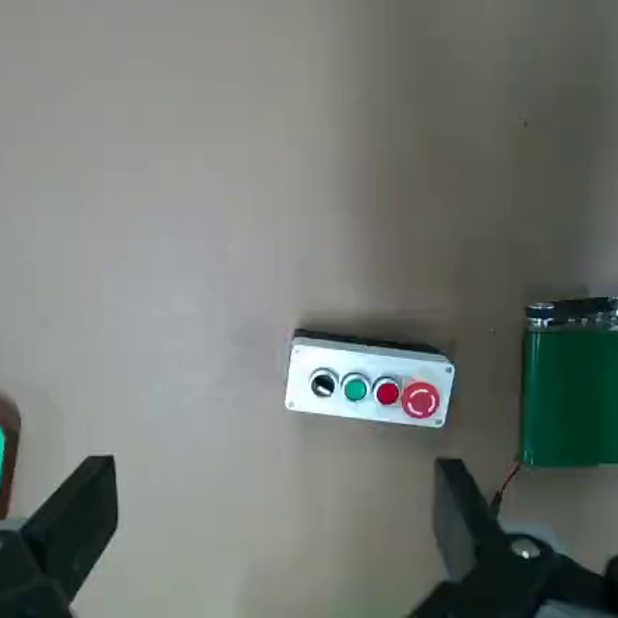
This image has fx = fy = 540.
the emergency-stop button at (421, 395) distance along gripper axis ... 38.2 cm
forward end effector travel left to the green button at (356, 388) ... 38.8 cm
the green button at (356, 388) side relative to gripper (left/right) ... right
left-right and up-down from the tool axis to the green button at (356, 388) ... right 5.1 cm and down 9.9 cm
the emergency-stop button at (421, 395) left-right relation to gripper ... right
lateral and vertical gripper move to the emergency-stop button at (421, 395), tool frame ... right 11.7 cm and down 10.4 cm
